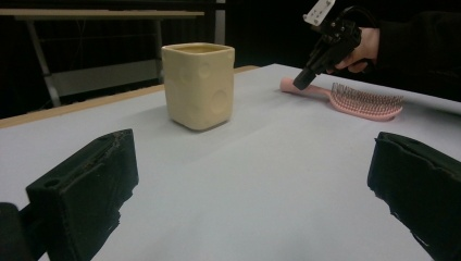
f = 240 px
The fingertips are 4.0 inches off the table.
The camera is 6.3 inches above the table.
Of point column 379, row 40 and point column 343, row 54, point column 343, row 54 is lower.
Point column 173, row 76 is 3.0 inches above the table.
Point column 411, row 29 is 5.5 inches above the table.
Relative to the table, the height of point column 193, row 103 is 1.8 inches.
